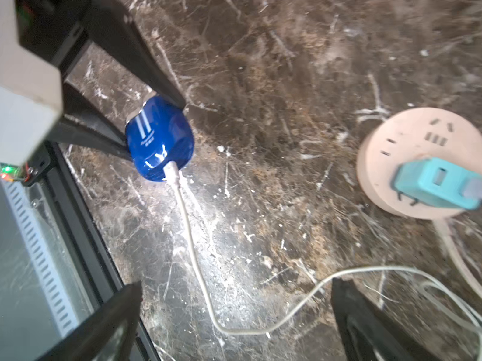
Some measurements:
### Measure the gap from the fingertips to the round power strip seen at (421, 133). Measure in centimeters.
22.2

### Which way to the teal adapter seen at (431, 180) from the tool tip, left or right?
right

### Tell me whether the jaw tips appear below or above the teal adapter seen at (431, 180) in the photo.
below

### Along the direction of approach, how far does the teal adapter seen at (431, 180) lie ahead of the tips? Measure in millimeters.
75

